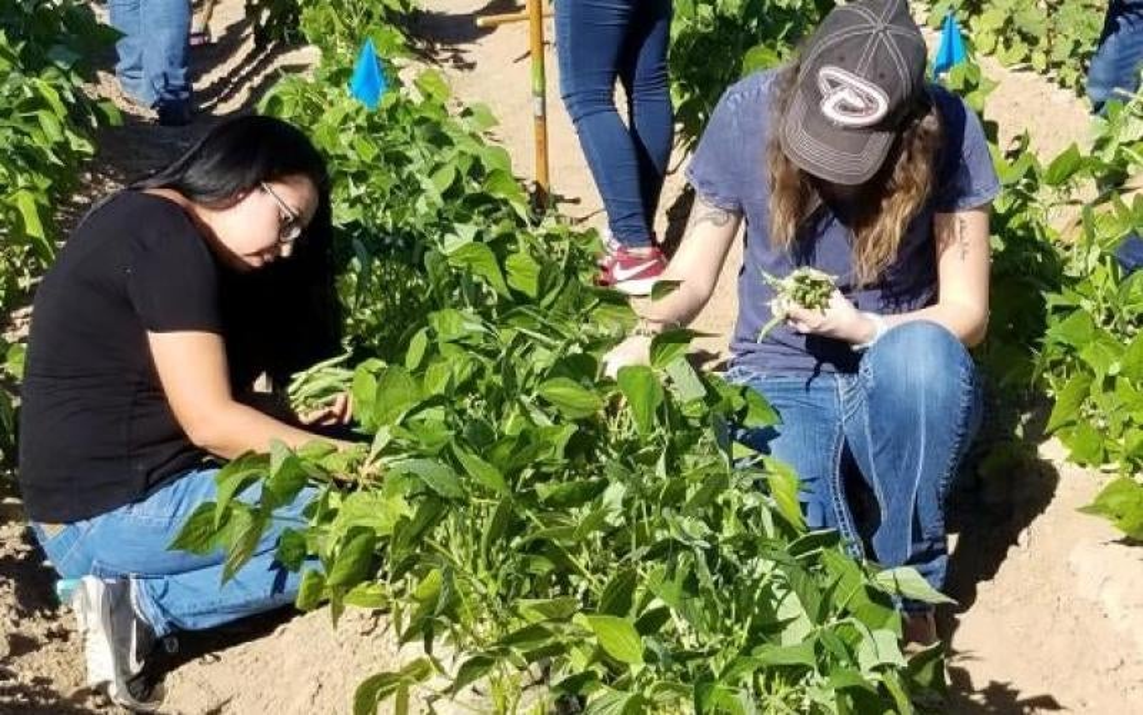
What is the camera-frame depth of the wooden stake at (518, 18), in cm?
517.6
